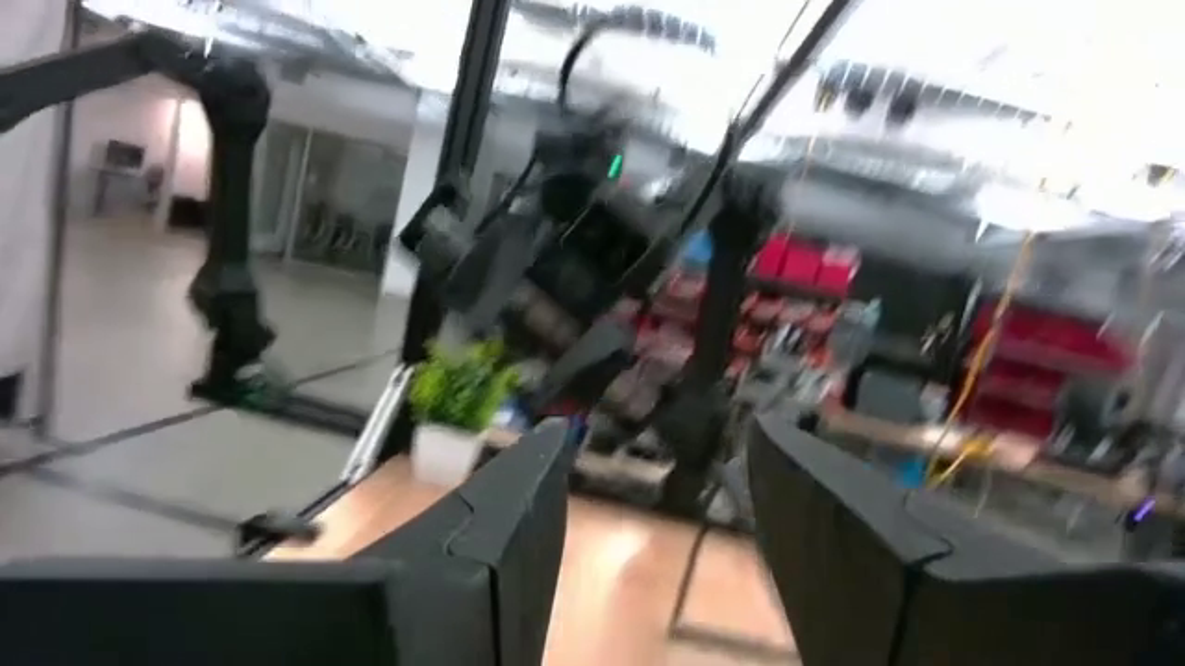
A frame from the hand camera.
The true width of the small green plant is 10.7 centimeters.
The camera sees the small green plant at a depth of 66.2 centimeters.
